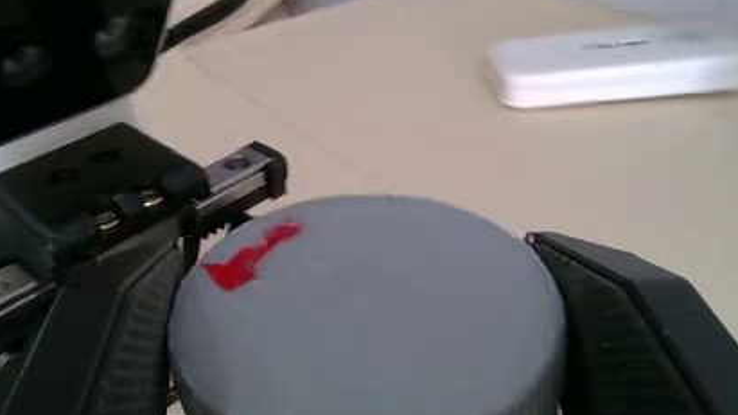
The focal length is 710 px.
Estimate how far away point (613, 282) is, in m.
0.080
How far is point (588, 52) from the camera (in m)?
0.532
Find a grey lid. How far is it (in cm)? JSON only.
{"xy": [369, 353], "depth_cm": 8.1}
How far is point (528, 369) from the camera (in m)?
0.078
